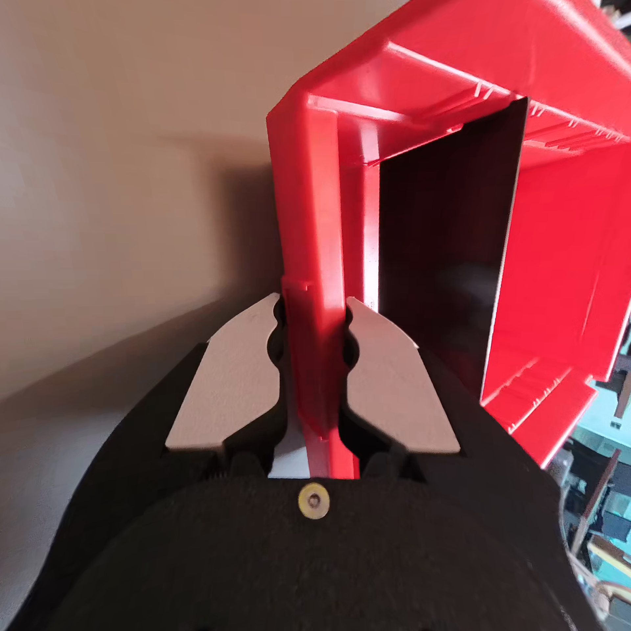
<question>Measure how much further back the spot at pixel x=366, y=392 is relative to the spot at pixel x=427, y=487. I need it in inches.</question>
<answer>0.9 in</answer>
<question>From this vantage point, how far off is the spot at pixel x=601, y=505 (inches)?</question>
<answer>91.7 in</answer>
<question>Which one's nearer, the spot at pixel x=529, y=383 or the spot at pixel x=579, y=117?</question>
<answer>The spot at pixel x=579, y=117</answer>
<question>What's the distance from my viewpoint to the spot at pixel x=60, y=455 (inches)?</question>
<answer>4.4 in</answer>
